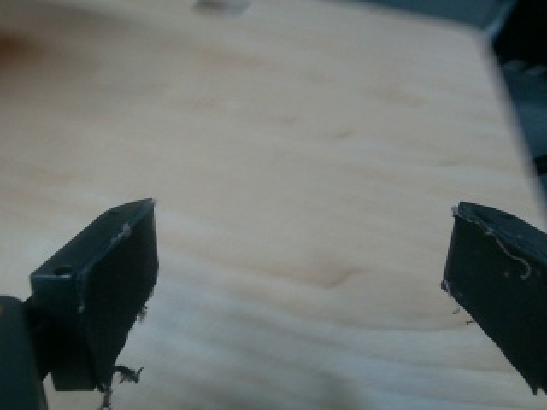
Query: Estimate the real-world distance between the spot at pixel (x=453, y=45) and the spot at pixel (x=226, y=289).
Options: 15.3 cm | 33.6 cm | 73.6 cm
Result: 33.6 cm
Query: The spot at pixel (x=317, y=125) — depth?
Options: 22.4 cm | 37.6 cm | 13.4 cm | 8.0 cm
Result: 22.4 cm
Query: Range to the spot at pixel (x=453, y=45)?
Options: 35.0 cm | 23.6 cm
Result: 35.0 cm
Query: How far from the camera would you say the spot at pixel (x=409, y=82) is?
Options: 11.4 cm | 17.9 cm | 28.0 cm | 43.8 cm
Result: 28.0 cm
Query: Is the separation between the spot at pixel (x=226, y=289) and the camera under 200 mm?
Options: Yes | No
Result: Yes
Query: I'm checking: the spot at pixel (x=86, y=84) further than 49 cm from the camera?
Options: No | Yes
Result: No
